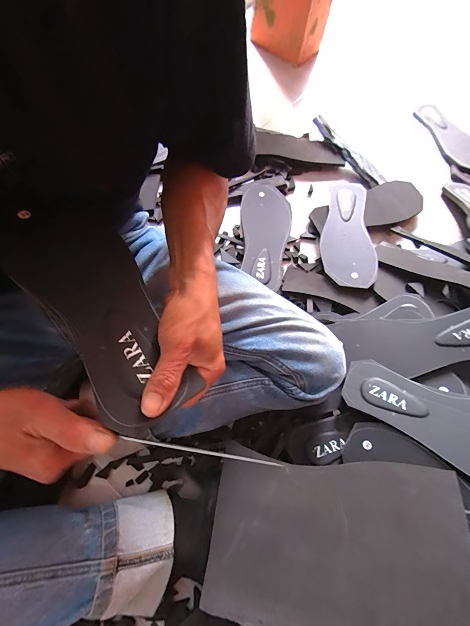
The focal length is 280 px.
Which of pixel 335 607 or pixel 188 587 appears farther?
pixel 188 587

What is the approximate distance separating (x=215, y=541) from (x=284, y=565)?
0.08 m

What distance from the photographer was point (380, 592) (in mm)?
275

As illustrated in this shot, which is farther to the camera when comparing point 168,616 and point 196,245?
point 168,616

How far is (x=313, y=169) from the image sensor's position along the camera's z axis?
0.65m

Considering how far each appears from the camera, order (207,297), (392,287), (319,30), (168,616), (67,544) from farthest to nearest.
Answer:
(319,30) > (392,287) > (168,616) > (67,544) > (207,297)

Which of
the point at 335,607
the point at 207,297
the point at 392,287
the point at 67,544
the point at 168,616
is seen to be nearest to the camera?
the point at 207,297

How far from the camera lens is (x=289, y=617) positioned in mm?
278

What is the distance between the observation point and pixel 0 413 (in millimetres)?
208

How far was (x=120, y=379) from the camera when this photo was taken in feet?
0.73

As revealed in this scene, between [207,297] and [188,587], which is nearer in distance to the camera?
[207,297]

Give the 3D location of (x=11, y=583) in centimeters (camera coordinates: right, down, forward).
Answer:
(-21.4, 25.9, 27.1)

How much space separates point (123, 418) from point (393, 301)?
44.2 centimetres

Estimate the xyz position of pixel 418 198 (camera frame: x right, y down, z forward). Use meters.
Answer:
(0.389, -0.242, 0.602)

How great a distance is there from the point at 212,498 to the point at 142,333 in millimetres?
249

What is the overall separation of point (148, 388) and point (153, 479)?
0.887ft

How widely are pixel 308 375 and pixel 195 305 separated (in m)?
0.18

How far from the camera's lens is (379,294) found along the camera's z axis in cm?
51.8

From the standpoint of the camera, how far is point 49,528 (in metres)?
0.31

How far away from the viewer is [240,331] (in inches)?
14.27

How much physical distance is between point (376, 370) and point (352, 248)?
24.8 cm

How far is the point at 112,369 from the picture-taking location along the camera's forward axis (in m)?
0.22

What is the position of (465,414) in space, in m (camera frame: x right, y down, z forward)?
(0.282, 0.124, 0.347)
